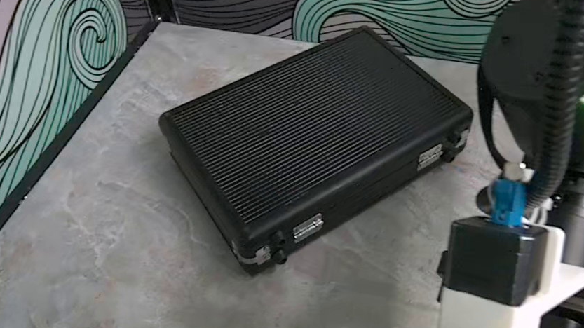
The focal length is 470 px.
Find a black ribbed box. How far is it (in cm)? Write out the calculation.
Location: (296, 145)
Edges: (201, 200), (419, 68)
Size in pixels = √((419 − 201)² + (200 − 68)²) = 255 px
Real size ≈ 29.4 cm
Depth = focal length × real size / size in pixels = 470 × 29.4 / 255 = 54.2 cm
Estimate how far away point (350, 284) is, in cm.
46.9
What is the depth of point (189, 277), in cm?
47.8
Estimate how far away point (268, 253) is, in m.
0.46
